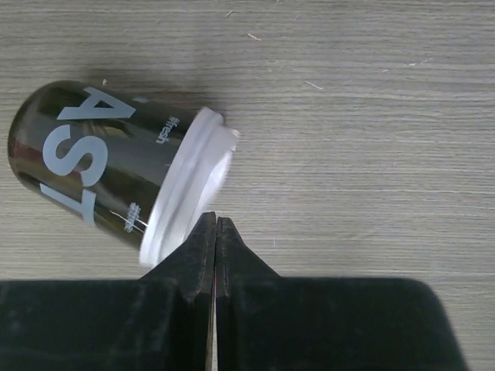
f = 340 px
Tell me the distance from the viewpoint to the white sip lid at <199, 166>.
14.7 cm.
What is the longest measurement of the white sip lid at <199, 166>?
7.7 cm.
